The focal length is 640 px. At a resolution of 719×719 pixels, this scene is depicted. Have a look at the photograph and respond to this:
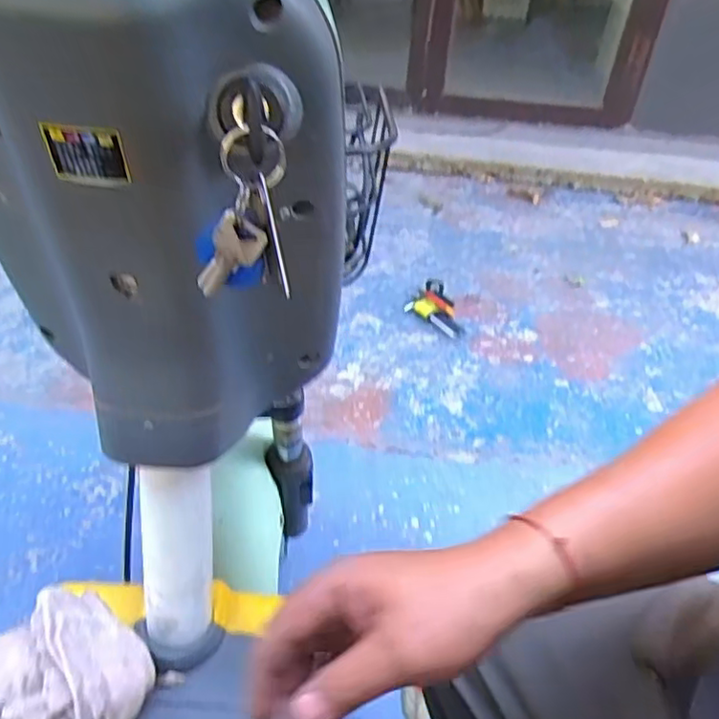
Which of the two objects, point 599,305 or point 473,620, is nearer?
point 473,620

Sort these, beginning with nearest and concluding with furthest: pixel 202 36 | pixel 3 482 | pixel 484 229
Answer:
pixel 202 36, pixel 3 482, pixel 484 229

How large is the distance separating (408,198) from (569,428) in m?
0.998

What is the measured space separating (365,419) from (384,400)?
69mm

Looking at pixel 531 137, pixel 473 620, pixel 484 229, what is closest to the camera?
pixel 473 620

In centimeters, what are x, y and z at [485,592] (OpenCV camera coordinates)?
(6.6, 12.2, 33.2)

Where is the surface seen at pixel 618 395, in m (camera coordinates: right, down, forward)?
(0.527, 0.073, 1.296)

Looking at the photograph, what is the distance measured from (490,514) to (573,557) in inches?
27.57

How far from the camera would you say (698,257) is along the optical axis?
1797mm

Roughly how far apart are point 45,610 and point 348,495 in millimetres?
632

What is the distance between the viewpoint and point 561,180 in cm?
210.2

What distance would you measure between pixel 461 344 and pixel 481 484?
0.388 meters

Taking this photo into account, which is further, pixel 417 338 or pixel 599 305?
pixel 599 305

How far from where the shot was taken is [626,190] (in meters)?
2.076

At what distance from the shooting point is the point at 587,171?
6.993ft

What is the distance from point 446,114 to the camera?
2221 millimetres

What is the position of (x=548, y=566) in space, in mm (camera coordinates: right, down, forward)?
(102, 112, 344)

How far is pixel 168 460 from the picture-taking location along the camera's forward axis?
404 millimetres

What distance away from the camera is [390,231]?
69.23 inches

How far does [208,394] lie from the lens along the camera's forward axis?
1.286 ft

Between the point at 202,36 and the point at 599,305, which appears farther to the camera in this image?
the point at 599,305

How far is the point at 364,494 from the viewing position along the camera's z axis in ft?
3.455

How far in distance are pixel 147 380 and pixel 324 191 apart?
150mm
